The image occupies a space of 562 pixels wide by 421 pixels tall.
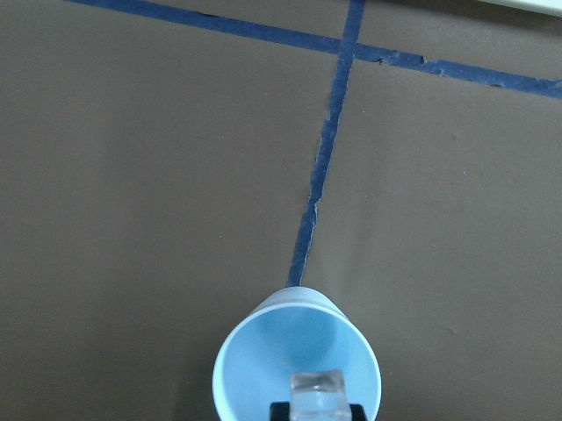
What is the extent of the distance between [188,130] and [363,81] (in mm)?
118

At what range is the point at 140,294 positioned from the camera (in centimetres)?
27.3

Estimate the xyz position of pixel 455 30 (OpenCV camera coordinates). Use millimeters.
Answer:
(110, -113, 256)

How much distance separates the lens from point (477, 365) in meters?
0.262

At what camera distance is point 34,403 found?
0.914 ft

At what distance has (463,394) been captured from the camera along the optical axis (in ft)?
0.862

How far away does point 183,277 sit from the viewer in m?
0.271

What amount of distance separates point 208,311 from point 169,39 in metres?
0.182

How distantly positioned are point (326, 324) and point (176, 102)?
17.4 cm

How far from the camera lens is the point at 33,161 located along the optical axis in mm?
274

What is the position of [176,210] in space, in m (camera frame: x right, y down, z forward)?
(-0.070, 0.001, 0.270)

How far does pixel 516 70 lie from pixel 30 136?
321 mm

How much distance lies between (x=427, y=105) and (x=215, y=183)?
0.145m

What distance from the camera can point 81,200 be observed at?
27.3cm

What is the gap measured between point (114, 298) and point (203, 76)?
160 millimetres

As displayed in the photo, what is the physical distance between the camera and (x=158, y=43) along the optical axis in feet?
0.876

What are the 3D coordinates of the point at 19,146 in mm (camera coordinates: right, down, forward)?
(-178, -43, 274)

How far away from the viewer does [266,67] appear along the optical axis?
0.865 ft
